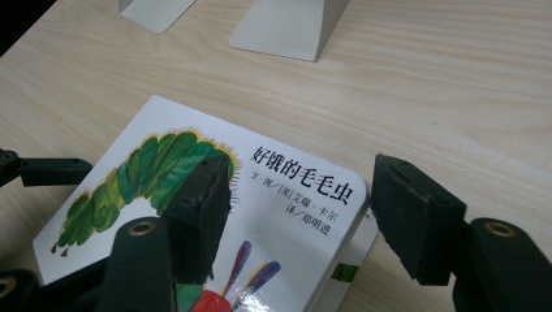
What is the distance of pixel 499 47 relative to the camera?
0.548 feet

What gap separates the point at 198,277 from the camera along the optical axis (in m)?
0.073

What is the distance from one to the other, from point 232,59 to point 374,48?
109 millimetres

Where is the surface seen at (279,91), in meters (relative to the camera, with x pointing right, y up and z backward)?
(0.003, 0.045, -0.201)

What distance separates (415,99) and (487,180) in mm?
58

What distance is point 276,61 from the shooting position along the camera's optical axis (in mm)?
214

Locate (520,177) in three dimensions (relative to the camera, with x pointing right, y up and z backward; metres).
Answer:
(0.118, -0.011, -0.136)

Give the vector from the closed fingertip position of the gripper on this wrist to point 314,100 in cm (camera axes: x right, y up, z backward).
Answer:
(1.7, 4.3, -7.7)

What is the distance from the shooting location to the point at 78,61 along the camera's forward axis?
0.976ft

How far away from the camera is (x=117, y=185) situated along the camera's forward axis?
0.186 m

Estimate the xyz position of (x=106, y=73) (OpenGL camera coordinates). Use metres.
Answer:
(-0.165, 0.080, -0.273)

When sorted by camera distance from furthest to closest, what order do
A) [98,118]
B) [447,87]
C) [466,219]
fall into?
[98,118]
[447,87]
[466,219]

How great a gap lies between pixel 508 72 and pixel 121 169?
245 mm

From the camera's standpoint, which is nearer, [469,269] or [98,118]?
[469,269]

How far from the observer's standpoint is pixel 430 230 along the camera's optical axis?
70mm

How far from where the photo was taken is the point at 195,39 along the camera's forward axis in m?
0.254

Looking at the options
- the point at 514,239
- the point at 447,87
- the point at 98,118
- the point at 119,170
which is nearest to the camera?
the point at 514,239

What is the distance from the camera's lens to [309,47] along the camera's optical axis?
20.9 cm

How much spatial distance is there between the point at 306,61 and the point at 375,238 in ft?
0.426

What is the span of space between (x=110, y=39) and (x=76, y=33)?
6.4 cm

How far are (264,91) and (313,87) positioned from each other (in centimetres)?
3.5

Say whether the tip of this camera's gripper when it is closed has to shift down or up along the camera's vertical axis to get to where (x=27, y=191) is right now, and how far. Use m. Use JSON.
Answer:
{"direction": "down", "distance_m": 0.023}

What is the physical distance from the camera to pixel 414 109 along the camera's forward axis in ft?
0.544

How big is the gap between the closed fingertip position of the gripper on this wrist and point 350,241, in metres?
0.058

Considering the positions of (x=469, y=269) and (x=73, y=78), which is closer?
(x=469, y=269)

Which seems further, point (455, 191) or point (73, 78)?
point (73, 78)

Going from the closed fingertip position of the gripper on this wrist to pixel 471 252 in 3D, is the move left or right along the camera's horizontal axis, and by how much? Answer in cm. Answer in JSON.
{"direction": "right", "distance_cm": 3.5}
